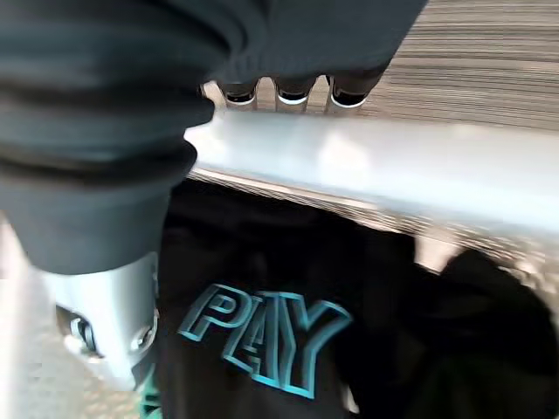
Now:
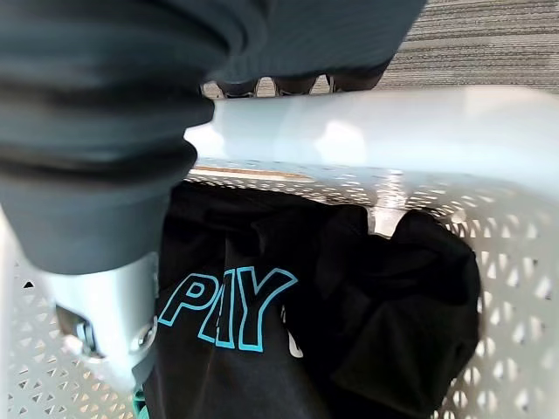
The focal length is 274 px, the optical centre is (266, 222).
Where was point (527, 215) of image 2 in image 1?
out of view
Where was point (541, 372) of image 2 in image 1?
out of view
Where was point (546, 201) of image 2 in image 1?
out of view
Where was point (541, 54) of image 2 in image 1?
out of view
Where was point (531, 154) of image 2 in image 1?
out of view
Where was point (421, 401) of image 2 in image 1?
out of view
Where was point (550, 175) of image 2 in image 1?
out of view
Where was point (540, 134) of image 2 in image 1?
out of view
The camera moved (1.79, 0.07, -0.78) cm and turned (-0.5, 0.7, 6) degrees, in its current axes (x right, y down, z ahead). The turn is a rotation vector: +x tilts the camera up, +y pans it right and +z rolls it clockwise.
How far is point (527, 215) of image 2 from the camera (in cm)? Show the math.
Same point in image 1: out of view, so can't triangulate
Estimated depth ~ 9.4 cm
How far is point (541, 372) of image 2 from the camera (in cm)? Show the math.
Same point in image 1: out of view, so can't triangulate
Estimated depth ~ 9.0 cm
